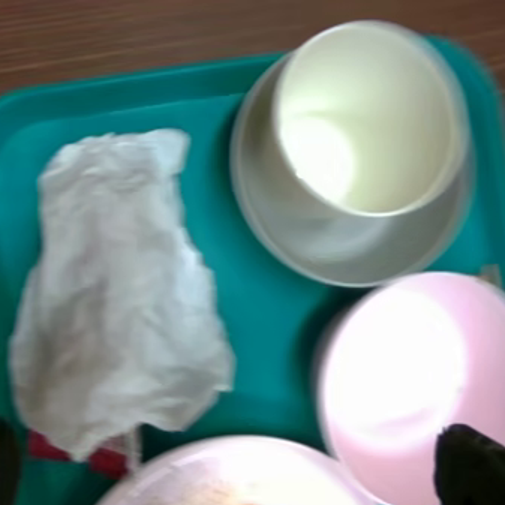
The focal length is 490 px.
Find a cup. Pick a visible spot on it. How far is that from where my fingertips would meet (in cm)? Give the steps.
Where the fingertips would meet: pixel (226, 443), depth ~ 9.5 cm
Cup: pixel (367, 144), depth ~ 20.0 cm
Ahead = object depth - fingertip depth = 20.0 - 9.5 = 10.5 cm
Right of the fingertips ~ 5.7 cm
Down from the fingertips ~ -8.6 cm
Total distance = sqrt(ahead**2 + right**2 + down**2) = sqrt(10.5**2 + 5.7**2 + (-8.6)**2) = 14.7 cm
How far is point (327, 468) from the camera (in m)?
0.268
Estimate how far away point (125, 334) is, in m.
0.226
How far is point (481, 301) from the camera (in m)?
0.248
